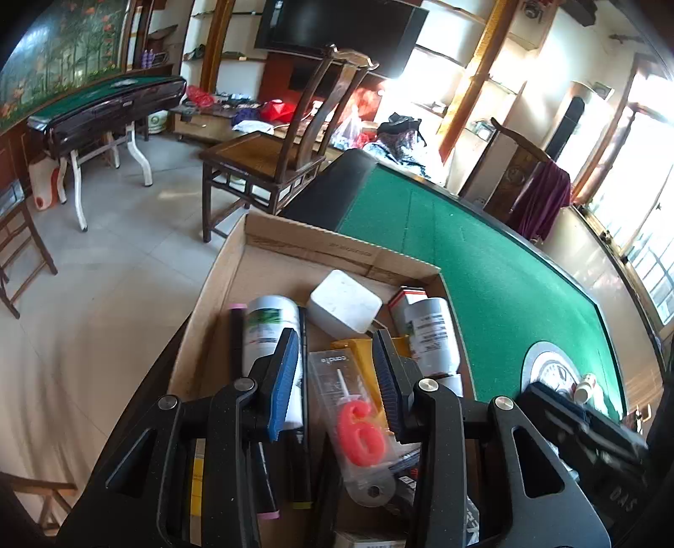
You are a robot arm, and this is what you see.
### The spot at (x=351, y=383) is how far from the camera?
15.7 centimetres

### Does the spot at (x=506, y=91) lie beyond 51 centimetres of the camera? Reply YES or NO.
YES

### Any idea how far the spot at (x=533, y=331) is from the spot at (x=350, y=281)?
32.1 centimetres

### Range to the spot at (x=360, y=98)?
172.7 centimetres

